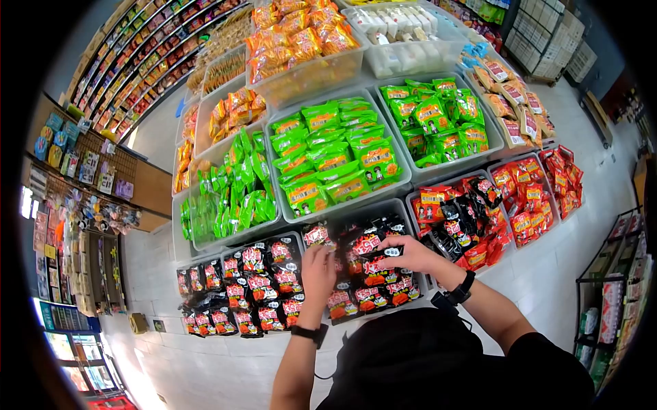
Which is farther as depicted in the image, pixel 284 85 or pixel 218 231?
pixel 218 231

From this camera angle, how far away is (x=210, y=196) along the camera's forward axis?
75.7 centimetres

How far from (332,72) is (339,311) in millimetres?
623

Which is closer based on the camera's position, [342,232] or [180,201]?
[342,232]

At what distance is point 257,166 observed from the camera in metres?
0.499

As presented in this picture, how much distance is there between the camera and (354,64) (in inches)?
18.54

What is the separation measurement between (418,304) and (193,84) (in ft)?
5.491

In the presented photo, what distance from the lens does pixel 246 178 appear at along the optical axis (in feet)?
1.599

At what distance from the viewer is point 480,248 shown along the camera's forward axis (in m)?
0.502

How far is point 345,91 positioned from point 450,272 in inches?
20.89

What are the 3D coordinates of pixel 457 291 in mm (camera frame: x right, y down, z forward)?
(240, 172, 353)

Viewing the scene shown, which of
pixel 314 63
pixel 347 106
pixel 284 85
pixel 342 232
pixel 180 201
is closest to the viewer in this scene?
pixel 314 63

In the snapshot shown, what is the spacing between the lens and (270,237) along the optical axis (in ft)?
1.979

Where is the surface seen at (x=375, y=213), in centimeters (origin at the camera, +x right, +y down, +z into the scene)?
(11.5, 2.3, 66.6)

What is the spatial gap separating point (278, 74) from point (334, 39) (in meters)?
0.150

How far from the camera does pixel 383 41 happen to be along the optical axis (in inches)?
17.57

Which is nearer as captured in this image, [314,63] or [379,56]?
[314,63]

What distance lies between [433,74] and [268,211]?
631 mm

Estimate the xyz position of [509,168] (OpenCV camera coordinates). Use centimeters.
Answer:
(60.5, -13.5, 55.9)

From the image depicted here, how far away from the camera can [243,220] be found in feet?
1.543

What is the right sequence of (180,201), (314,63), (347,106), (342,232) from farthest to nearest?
(180,201), (342,232), (347,106), (314,63)

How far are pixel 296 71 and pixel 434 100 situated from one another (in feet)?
1.175

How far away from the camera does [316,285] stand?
17.39 inches
